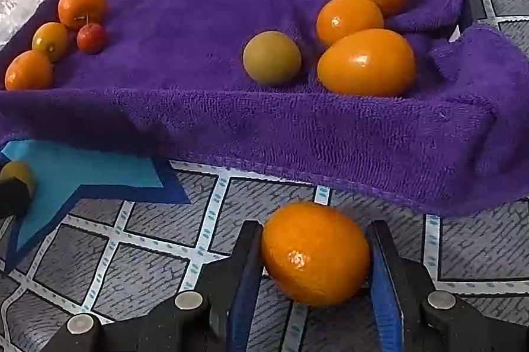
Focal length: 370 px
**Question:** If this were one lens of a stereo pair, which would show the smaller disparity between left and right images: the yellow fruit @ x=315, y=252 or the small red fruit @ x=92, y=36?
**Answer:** the small red fruit

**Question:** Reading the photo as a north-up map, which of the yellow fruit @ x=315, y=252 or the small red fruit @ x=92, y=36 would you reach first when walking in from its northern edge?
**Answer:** the small red fruit

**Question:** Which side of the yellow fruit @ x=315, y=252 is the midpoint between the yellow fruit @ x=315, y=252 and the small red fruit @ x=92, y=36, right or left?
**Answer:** left

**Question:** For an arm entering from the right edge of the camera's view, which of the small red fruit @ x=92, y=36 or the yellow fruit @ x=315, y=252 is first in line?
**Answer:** the yellow fruit

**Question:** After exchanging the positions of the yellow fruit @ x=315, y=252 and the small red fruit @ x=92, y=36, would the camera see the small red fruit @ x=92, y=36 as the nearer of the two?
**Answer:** yes

